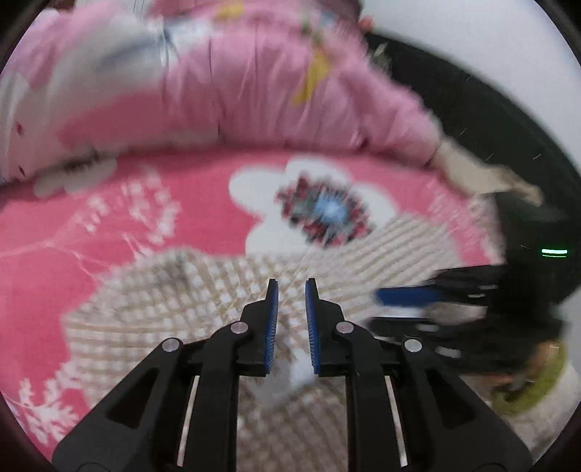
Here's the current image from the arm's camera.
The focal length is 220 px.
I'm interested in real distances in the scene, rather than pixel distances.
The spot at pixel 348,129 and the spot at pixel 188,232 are 331 millimeters apart.
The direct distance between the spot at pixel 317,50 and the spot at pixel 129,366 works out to 489 millimeters.
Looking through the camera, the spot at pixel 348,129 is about 379 millimeters away.
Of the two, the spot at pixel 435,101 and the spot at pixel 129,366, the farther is the spot at pixel 435,101.
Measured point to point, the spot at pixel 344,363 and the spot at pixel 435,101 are 1090 millimeters apart.
